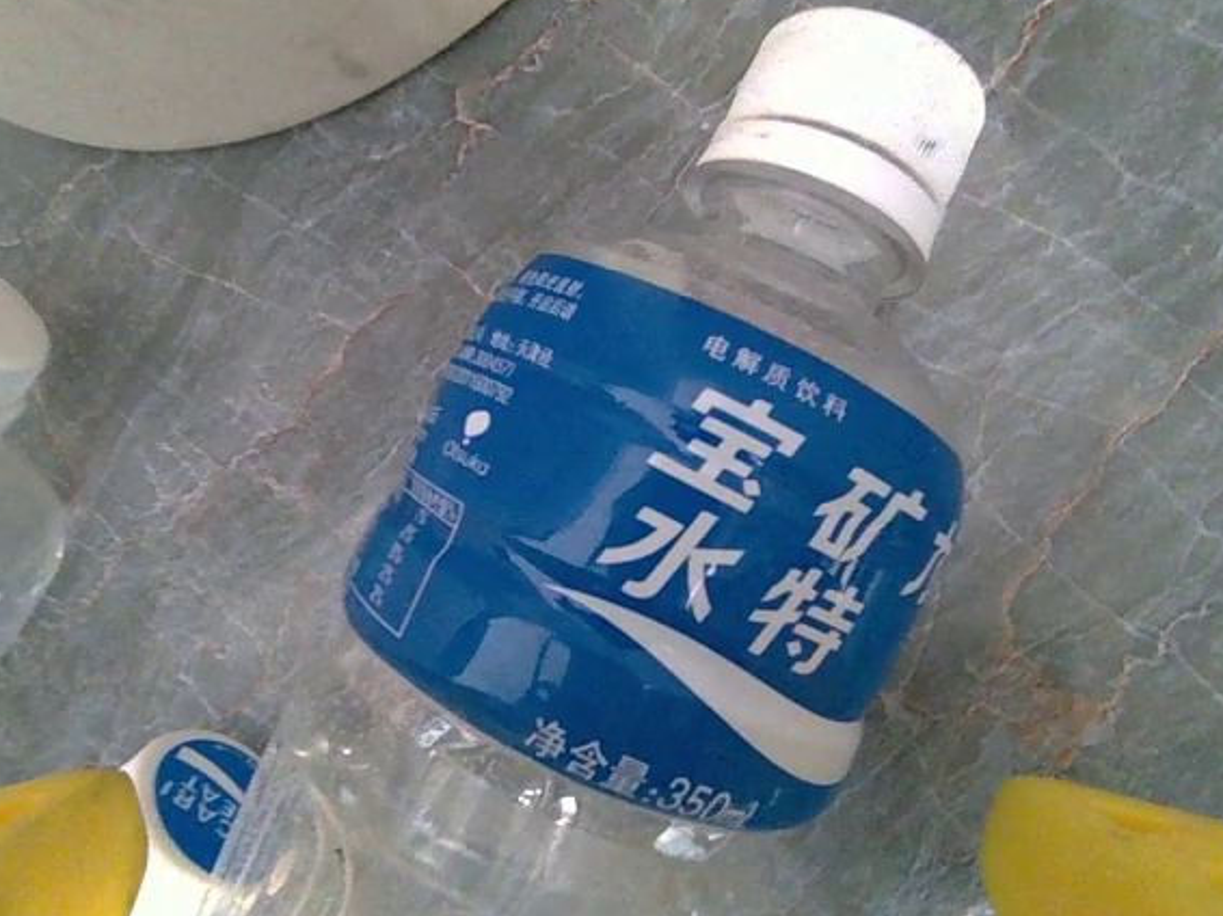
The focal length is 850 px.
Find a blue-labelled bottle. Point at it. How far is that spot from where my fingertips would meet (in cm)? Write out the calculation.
Where the fingertips would meet: at (565, 813), depth ≈ 9.3 cm
Blue-labelled bottle: at (647, 567), depth ≈ 7.8 cm
Ahead = object depth − fingertip depth = 7.8 − 9.3 = -1.5 cm
Right of the fingertips ≈ 0.7 cm
Down from the fingertips ≈ -2.9 cm
Straight-line distance = √(ahead² + right² + down²) = √((-1.5)² + 0.7² + (-2.9)²) = 3.3 cm
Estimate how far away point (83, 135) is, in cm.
17.0
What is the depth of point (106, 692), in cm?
17.1
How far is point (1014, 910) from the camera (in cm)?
8.8
